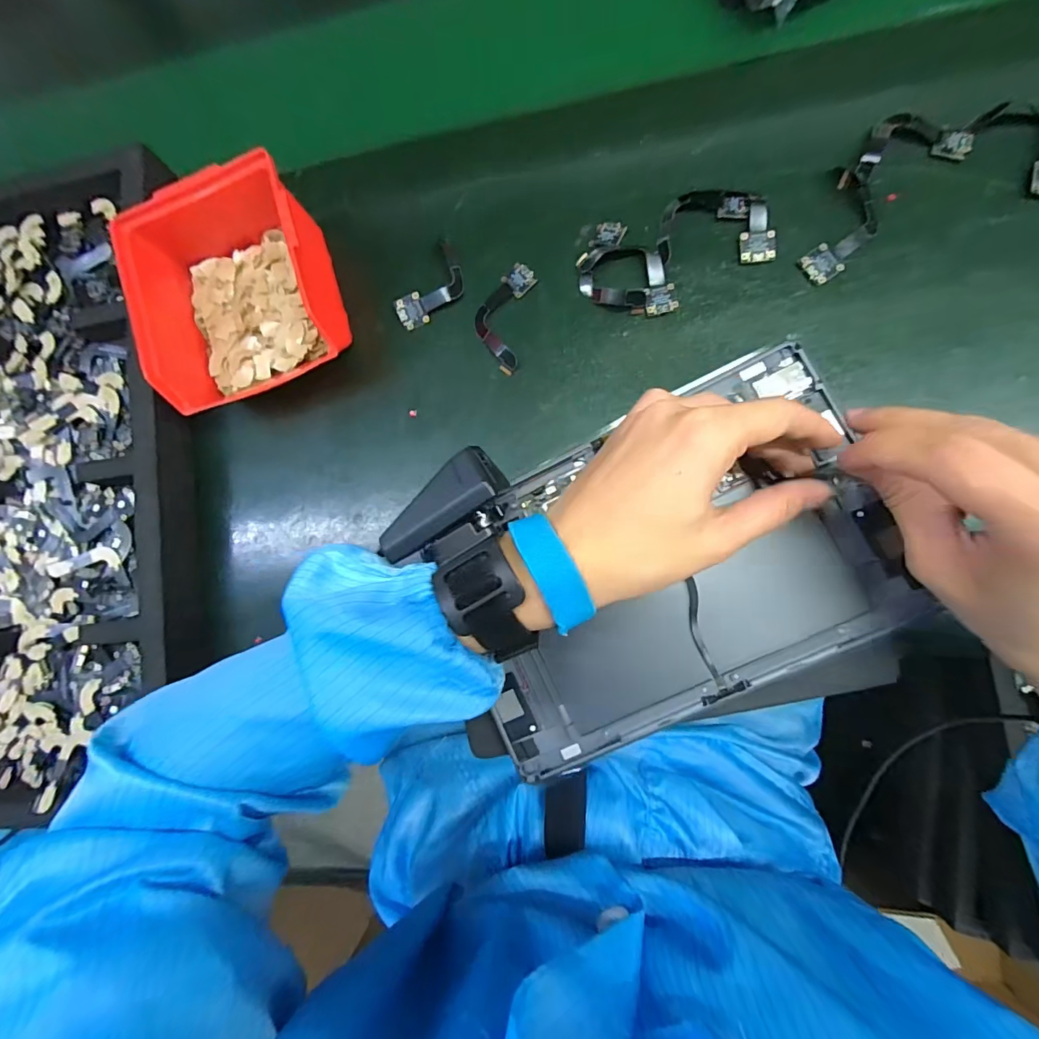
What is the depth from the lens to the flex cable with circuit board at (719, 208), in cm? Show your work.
Edges: (663, 213), (777, 245)
Real size across the view ≈ 7.7 cm
Apparent size = sqrt((777 - 663)^2 + (245 - 213)^2) = 118 px
Focal length ≈ 460 px
Distance from the camera = focal length * real size / apparent size = 460 * 7.7 / 118 = 30.0 cm
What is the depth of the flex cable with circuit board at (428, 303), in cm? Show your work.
Edges: (454, 257), (403, 328)
Real size across the view ≈ 6.2 cm
Apparent size = sqrt((454 - 403)^2 + (328 - 257)^2) = 87 px
Distance from the camera = focal length * real size / apparent size = 460 * 6.2 / 87 = 32.8 cm
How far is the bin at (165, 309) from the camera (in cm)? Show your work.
Edges: (181, 178), (263, 393)
Real size across the view ≈ 15.9 cm
Apparent size = sqrt((263 - 181)^2 + (393 - 178)^2) = 230 px
Distance from the camera = focal length * real size / apparent size = 460 * 15.9 / 230 = 31.8 cm
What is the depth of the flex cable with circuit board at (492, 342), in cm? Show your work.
Edges: (526, 265), (501, 370)
Real size across the view ≈ 7.6 cm
Apparent size = sqrt((526 - 501)^2 + (370 - 265)^2) = 108 px
Distance from the camera = focal length * real size / apparent size = 460 * 7.6 / 108 = 32.4 cm
